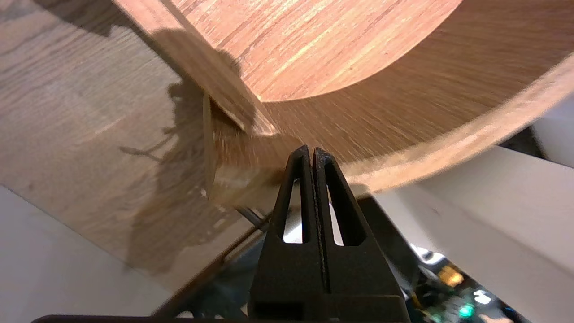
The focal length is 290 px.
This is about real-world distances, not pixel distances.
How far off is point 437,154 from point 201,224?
87.4 cm

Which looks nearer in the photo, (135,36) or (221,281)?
(221,281)

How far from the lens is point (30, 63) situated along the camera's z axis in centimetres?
61.5

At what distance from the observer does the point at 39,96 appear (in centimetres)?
65.0

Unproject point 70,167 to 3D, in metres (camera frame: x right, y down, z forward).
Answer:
(-0.564, 0.003, 0.750)

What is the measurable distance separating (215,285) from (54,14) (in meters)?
0.632

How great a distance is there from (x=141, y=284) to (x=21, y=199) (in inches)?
15.71

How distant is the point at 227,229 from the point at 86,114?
513mm

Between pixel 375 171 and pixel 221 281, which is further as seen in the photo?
pixel 221 281

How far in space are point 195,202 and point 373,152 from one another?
81.4 cm

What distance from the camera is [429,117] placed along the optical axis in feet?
0.584

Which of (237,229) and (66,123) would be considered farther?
(237,229)

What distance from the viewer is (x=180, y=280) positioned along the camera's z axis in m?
1.010

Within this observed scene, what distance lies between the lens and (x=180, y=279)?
1.006 metres

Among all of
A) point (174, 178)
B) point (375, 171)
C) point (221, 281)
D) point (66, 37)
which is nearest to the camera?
point (375, 171)

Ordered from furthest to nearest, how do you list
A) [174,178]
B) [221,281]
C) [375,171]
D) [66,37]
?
[174,178] > [66,37] > [221,281] > [375,171]

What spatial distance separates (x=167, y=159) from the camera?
0.805 m

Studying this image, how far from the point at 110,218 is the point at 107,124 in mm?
291

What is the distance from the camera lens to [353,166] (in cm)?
15.5

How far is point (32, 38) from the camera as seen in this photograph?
0.587 m

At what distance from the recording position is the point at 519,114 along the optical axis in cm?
16.4

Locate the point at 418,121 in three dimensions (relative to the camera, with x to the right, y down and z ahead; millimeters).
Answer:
(78, -27, 178)

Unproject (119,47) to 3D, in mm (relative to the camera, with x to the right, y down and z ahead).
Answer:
(-373, -261, 642)
